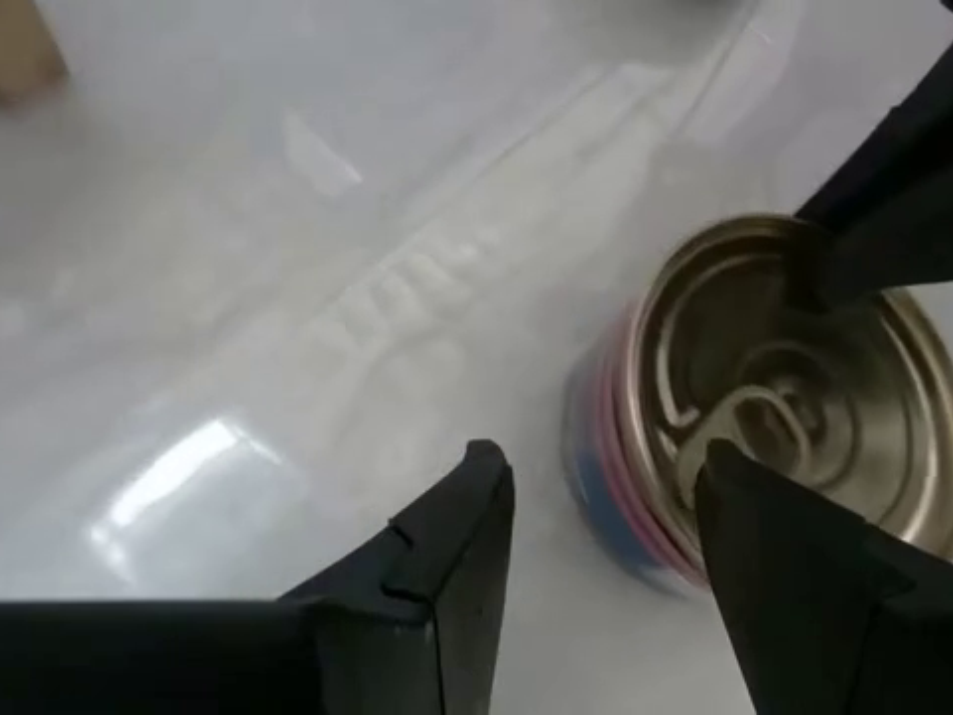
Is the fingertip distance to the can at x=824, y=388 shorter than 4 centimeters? No.
